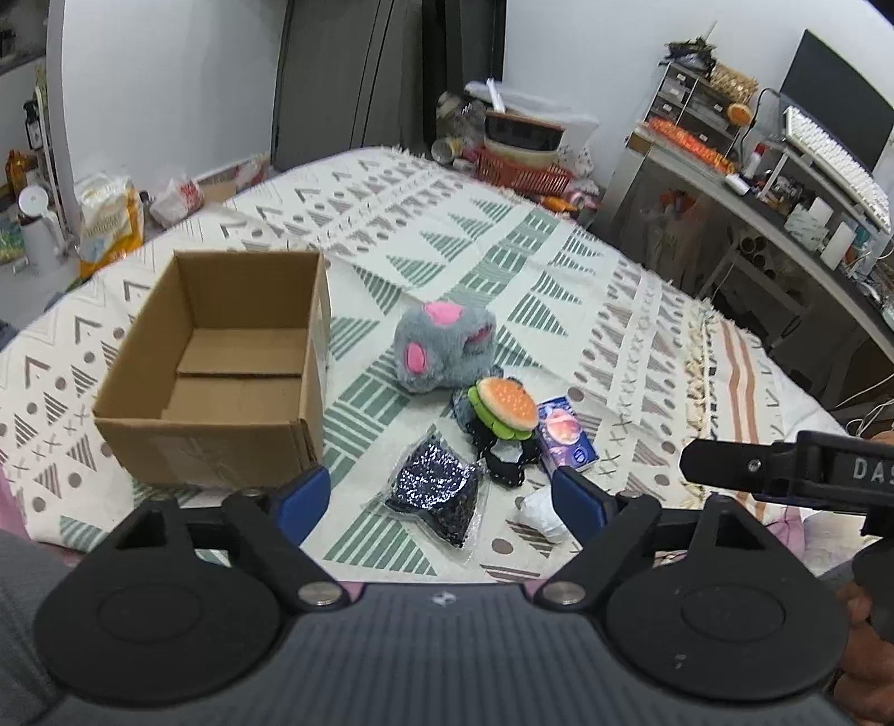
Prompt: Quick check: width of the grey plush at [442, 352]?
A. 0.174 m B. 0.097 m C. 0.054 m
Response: B

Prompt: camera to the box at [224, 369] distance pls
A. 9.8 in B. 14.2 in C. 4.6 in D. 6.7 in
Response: B

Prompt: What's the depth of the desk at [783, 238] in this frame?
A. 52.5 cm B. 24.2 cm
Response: A

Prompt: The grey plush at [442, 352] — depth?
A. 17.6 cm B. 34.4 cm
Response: B

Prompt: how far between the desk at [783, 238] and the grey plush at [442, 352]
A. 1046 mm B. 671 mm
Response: B

